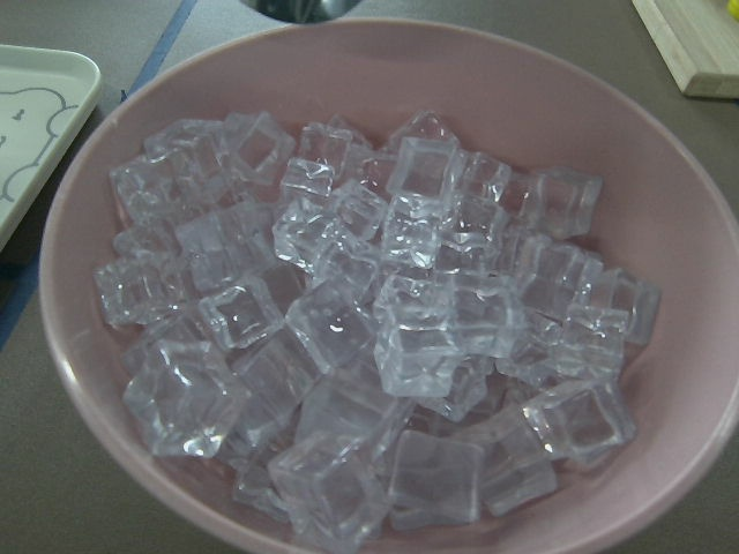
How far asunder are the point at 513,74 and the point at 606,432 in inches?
5.58

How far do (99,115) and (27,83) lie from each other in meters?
0.056

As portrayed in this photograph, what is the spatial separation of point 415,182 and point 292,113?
0.060 metres

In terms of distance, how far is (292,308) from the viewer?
17.5 cm

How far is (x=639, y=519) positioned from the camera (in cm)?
11.1

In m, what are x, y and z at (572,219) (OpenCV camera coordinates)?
(0.081, -0.024, 0.215)

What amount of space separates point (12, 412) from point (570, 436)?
208mm

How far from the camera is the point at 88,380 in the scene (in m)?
0.125

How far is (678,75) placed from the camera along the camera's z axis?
0.370 meters

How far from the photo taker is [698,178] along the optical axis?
18.1cm

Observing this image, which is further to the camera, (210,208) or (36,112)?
(36,112)

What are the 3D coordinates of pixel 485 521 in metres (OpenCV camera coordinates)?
(0.032, 0.066, 0.147)

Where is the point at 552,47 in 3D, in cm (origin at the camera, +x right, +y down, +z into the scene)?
(13.2, -16.9, 38.9)

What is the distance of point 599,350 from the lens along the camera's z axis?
0.562ft

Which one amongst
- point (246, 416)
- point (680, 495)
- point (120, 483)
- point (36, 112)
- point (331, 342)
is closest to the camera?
point (680, 495)

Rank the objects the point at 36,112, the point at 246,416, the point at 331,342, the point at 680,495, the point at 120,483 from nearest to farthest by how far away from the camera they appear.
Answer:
1. the point at 680,495
2. the point at 246,416
3. the point at 331,342
4. the point at 120,483
5. the point at 36,112

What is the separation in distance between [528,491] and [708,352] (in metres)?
0.068

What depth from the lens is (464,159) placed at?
0.214 m

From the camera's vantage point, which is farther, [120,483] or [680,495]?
[120,483]

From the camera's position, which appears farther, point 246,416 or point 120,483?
point 120,483

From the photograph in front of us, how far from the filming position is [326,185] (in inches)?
8.08

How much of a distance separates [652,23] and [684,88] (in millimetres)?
77

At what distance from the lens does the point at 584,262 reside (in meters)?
0.194
